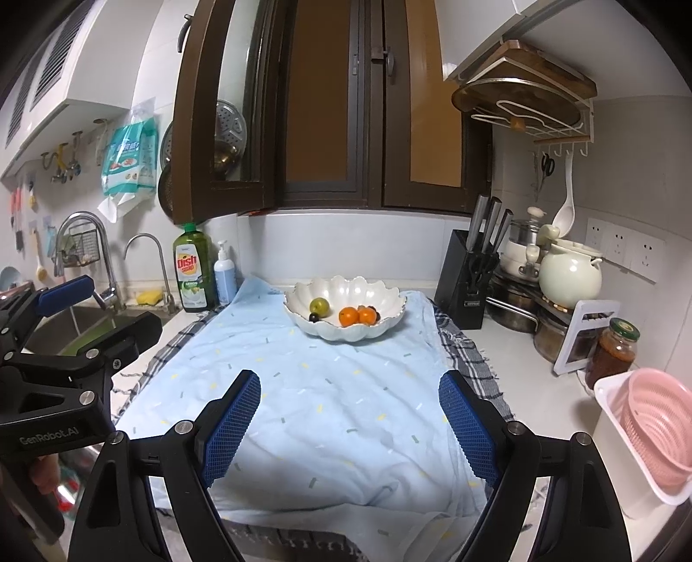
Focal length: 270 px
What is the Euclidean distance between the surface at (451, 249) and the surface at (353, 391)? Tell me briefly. 0.414 m or so.
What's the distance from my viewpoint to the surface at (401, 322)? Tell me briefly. It's 0.635 m away.
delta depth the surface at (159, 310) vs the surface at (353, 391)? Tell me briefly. It's 0.264 m deeper.
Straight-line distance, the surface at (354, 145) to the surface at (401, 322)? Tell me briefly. About 0.565 m, straight-line.
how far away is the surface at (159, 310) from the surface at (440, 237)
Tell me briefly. That's roughly 0.879 m.
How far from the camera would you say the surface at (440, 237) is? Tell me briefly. Its depth is about 0.720 m.
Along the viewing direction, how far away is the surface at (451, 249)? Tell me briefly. Estimated at 0.614 m.
